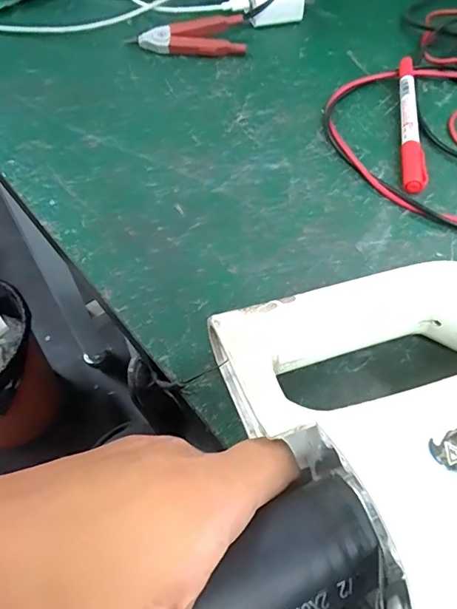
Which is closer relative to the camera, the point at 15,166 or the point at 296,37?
the point at 15,166

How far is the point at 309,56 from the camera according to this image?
15.97 inches

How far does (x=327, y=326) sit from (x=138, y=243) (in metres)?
0.127

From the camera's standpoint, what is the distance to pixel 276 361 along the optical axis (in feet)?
0.672

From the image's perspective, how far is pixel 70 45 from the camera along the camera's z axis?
43.0 centimetres

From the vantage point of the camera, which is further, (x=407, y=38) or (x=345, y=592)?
(x=407, y=38)

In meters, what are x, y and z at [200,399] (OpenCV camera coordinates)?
(-0.013, 0.044, 0.224)

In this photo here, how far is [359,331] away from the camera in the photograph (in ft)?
0.715

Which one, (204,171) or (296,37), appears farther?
(296,37)

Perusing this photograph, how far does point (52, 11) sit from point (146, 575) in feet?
1.660

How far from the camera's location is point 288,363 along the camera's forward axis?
0.686 ft

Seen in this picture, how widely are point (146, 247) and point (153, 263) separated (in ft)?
0.041

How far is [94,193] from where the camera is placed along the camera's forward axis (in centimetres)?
30.7

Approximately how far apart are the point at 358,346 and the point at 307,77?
0.262 metres

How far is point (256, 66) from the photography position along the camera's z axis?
0.393 meters

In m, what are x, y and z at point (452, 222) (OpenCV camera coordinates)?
(0.135, -0.050, 0.289)

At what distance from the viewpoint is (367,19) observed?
0.450 meters

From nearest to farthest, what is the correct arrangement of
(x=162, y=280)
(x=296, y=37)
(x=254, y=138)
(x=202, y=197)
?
(x=162, y=280), (x=202, y=197), (x=254, y=138), (x=296, y=37)

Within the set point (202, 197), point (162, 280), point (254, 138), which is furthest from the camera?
point (254, 138)

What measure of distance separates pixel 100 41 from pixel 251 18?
5.42 inches

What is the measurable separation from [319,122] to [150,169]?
130mm

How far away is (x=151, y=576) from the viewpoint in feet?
0.400

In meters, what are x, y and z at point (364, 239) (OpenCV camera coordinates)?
(0.080, -0.038, 0.280)
